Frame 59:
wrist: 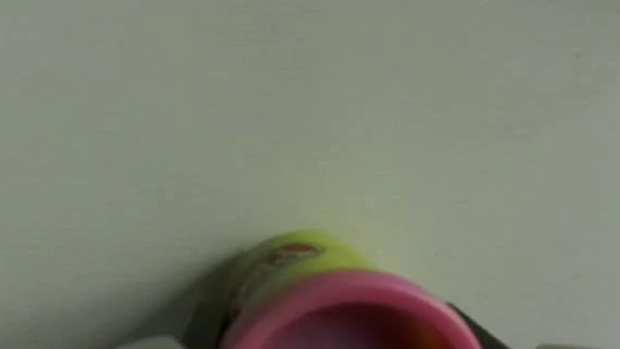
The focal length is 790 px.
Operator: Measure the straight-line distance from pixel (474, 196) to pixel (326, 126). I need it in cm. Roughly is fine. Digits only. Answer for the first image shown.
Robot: 4
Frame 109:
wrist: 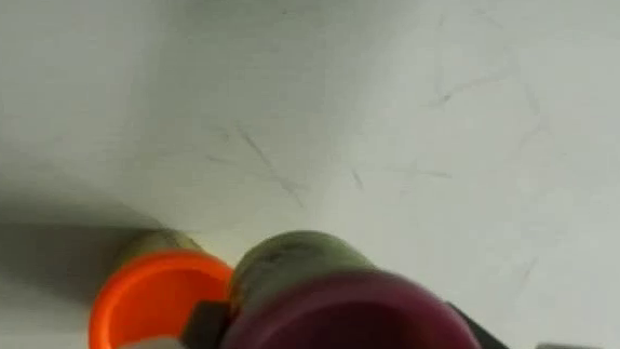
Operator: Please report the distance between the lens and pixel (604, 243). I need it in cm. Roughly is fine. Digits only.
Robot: 31
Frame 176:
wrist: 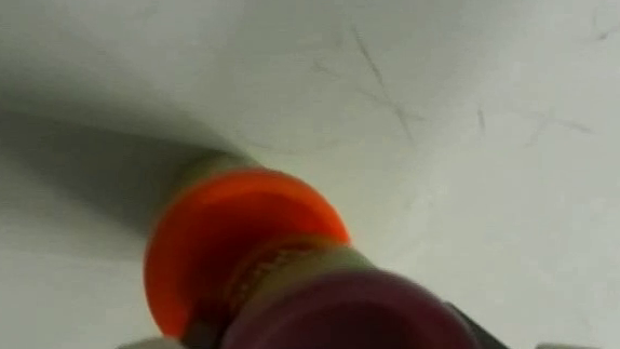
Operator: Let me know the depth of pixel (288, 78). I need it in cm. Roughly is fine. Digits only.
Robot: 24
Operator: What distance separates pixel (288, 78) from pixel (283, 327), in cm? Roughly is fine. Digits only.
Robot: 12
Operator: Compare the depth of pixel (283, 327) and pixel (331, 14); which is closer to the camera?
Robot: pixel (283, 327)
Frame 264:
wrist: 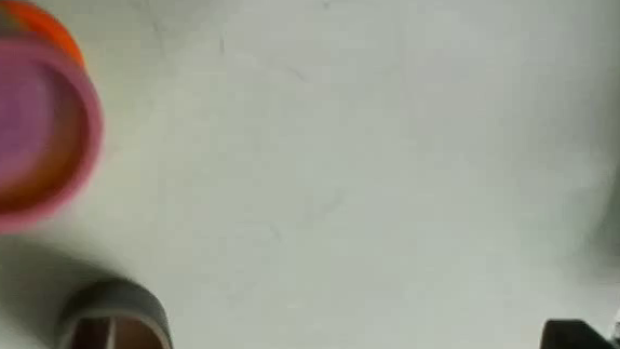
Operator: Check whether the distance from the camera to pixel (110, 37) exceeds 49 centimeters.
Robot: no
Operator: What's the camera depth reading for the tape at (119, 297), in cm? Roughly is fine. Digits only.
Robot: 29
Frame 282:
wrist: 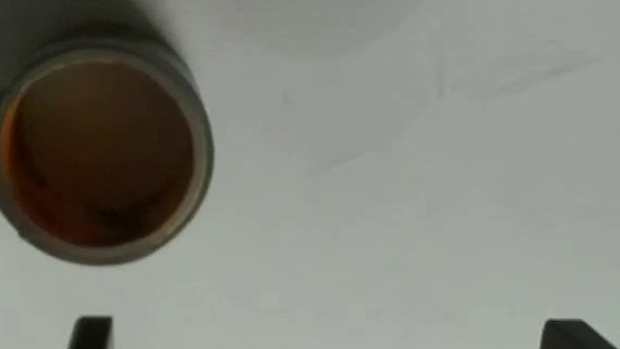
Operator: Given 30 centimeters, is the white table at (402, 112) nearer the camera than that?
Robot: yes
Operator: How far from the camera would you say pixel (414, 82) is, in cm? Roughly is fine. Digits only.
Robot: 19
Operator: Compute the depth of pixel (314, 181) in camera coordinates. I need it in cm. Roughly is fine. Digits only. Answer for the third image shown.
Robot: 24
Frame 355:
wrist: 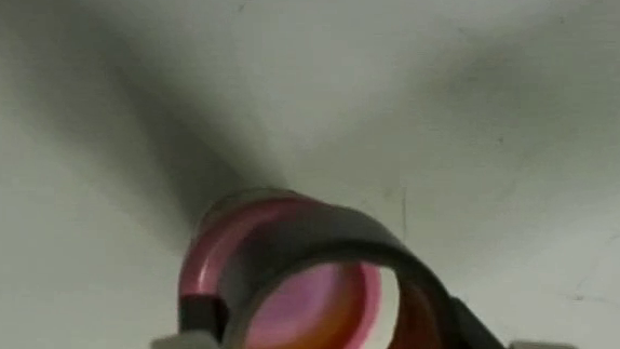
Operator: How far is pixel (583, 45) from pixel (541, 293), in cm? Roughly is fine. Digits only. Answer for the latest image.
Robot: 9
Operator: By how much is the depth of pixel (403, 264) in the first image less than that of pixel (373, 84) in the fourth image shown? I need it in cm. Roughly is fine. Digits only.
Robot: 11
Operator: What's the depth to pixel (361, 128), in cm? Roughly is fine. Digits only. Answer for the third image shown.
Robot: 24
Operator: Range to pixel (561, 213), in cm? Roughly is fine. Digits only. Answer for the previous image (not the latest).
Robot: 20
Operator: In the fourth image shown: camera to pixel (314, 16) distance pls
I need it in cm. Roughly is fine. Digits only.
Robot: 30
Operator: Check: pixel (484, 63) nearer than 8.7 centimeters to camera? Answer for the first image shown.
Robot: no
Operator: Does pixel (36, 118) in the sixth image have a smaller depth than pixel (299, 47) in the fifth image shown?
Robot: no
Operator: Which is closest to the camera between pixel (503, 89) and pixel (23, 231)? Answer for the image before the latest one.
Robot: pixel (23, 231)
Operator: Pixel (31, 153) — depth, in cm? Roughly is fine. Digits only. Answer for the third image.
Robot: 23
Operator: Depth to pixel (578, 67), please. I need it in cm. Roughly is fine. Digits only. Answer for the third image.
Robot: 25
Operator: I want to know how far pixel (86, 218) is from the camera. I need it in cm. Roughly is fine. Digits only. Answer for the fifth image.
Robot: 17
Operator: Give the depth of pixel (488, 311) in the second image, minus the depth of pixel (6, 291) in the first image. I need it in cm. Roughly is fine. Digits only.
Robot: 12
